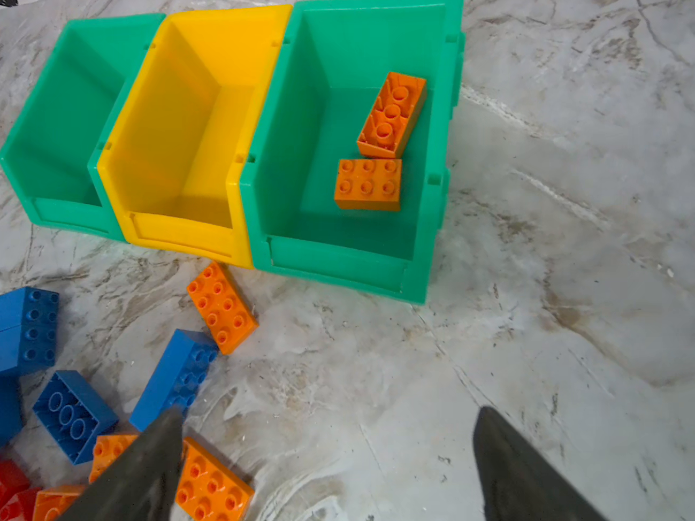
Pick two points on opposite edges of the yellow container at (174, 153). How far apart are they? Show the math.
Actual span ≈ 18.4 cm
Edges: (170, 249), (206, 11)
Apparent span = √((206 − 170)² + (249 − 11)²) = 241 px
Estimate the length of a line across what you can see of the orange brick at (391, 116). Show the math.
Actual span ≈ 3.6 cm
Edges: (372, 108), (414, 126)
Apparent span = √((414 − 372)² + (126 − 108)²) = 46 px
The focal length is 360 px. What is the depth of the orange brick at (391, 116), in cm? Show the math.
Depth = focal length × actual span ÷ apparent span = 360 × 3.6 ÷ 46 = 28.2 cm
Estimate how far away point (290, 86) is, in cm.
25.9
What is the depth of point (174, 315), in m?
0.303
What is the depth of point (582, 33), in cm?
28.2
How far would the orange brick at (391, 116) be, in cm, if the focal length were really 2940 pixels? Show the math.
Depth = focal length × actual span ÷ apparent span = 2940 × 3.6 ÷ 46 = 230.1 cm
